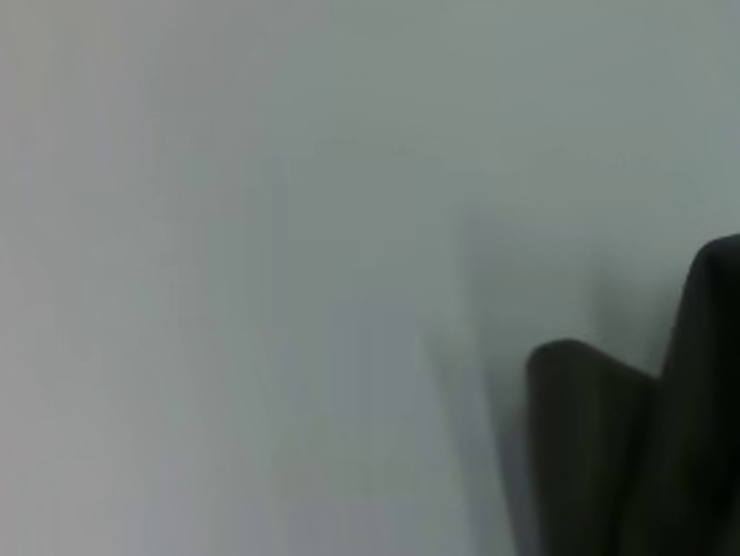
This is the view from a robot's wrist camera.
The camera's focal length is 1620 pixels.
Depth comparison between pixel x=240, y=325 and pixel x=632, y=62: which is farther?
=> pixel x=632, y=62
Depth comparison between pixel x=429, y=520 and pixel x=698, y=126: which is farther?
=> pixel x=698, y=126
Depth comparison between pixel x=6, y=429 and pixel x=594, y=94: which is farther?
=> pixel x=594, y=94
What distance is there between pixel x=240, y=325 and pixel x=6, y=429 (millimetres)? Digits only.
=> 40
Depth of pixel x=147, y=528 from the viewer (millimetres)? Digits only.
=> 216
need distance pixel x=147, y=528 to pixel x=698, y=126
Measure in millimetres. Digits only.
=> 154
